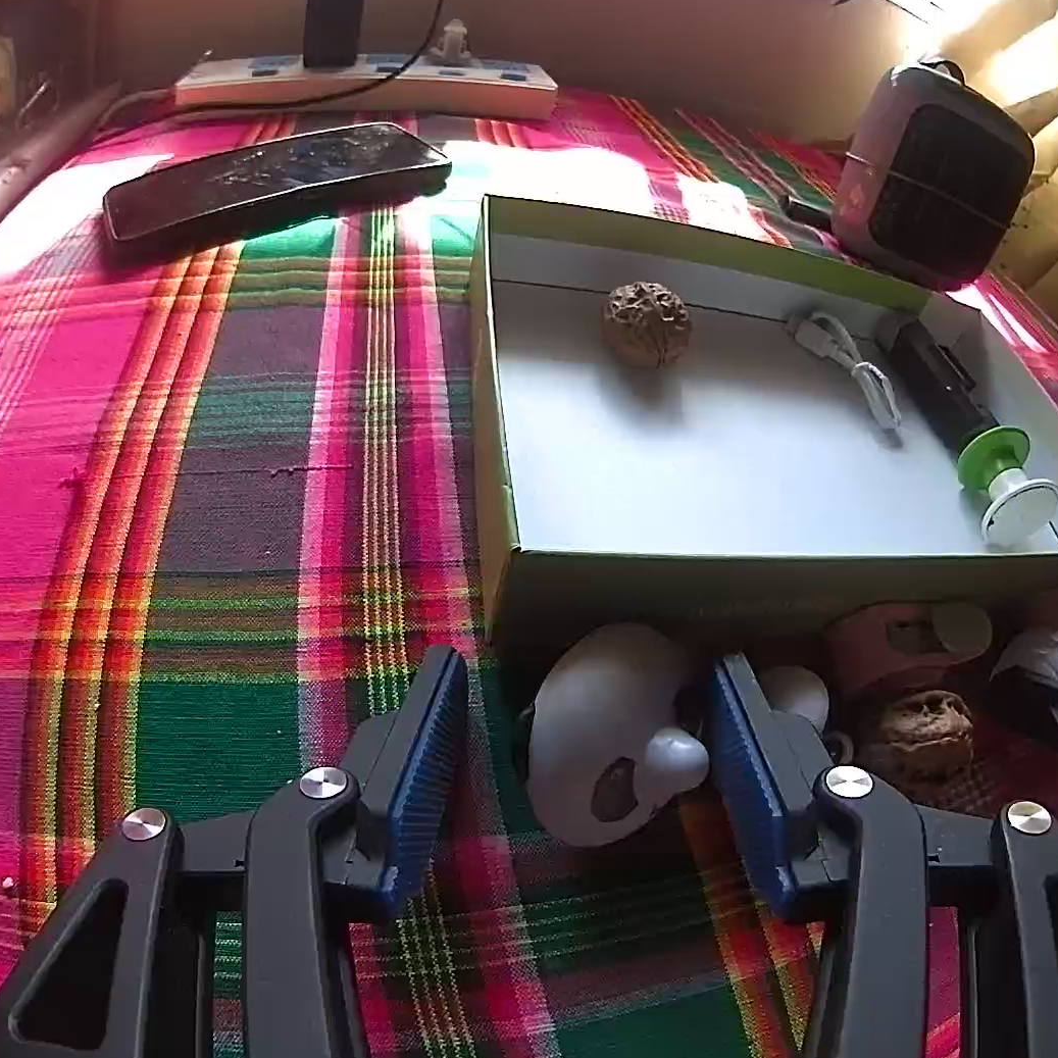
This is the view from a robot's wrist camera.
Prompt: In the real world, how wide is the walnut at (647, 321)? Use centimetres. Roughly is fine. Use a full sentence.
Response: The width across the walnut at (647, 321) works out to 3 centimetres.

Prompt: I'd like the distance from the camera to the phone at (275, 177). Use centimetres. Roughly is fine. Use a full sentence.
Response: The phone at (275, 177) has a depth from the camera of 22 centimetres.

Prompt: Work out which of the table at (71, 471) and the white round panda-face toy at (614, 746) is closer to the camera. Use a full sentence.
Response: In the comparison between the table at (71, 471) and the white round panda-face toy at (614, 746), the closer to the camera is the white round panda-face toy.

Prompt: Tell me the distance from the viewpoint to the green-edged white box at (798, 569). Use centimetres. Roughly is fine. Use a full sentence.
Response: The green-edged white box at (798, 569) sits 12 centimetres from the camera.

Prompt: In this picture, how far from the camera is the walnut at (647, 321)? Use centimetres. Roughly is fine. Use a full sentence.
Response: The estimated depth of the walnut at (647, 321) from the camera is 19 centimetres.

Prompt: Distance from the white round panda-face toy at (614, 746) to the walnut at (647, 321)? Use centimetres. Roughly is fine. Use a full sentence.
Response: A straight line from the walnut at (647, 321) to the white round panda-face toy at (614, 746) would be 13 centimetres long.

